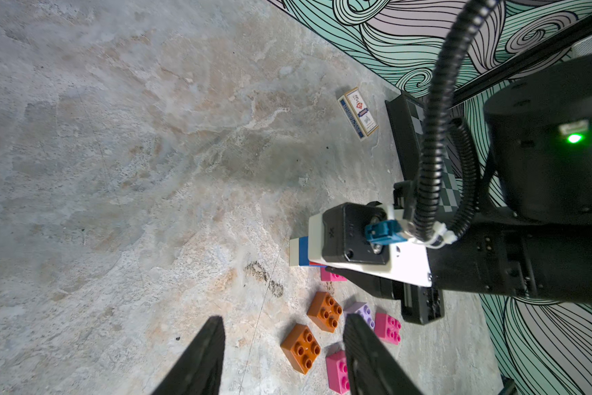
Prompt: How much left-right adjustment before the fingers are lined up with the orange brick at (x=300, y=346) (cm)?
Response: 1.8 to the right

Prompt: The orange brick at (x=300, y=346): how far in front of the fingers, along the direction the hand points (cm)? Number only.
Response: 8.8

Prompt: From the gripper's perspective, how far above or below its aim is the orange brick at (x=300, y=346) (cm)?
Response: 15.9 down

